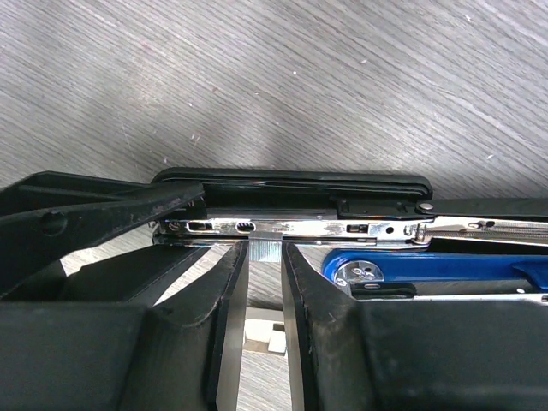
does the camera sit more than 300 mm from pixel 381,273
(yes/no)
No.
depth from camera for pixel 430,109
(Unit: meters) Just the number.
0.163
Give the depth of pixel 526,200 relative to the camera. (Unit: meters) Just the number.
0.171
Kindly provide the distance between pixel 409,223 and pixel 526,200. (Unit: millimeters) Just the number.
67
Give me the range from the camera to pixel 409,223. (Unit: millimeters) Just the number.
160
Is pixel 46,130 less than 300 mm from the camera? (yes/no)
Yes.
